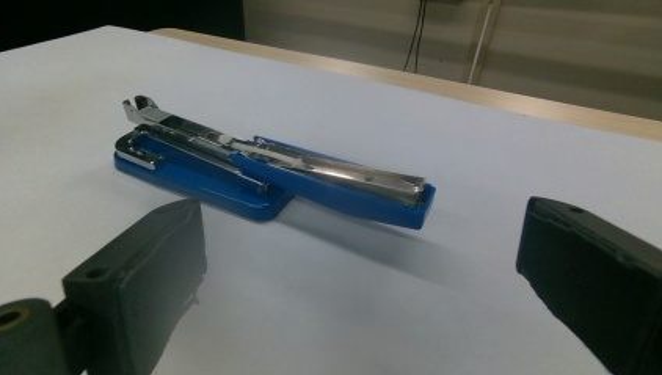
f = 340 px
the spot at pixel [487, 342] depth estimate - 14.4 cm
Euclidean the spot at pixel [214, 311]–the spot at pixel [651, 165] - 30.8 cm
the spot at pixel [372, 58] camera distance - 142.0 cm
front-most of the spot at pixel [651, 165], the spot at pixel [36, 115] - the spot at pixel [651, 165]
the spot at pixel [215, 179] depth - 21.1 cm
